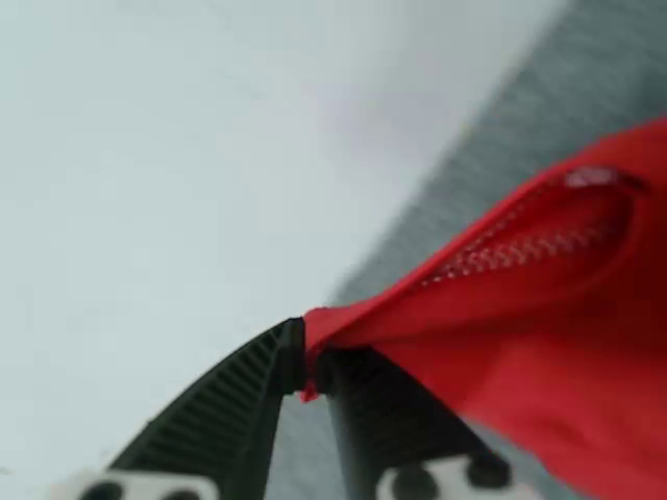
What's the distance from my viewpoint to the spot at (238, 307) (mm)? The camera is 322 mm from the spot at (238, 307).
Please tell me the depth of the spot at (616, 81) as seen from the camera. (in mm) I'd say 217 mm.
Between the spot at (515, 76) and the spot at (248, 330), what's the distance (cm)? About 22.7 cm.
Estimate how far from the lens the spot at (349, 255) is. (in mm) Around 297 mm.
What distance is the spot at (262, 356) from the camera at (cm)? About 11.3 cm from the camera.
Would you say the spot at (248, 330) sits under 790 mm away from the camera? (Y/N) Y
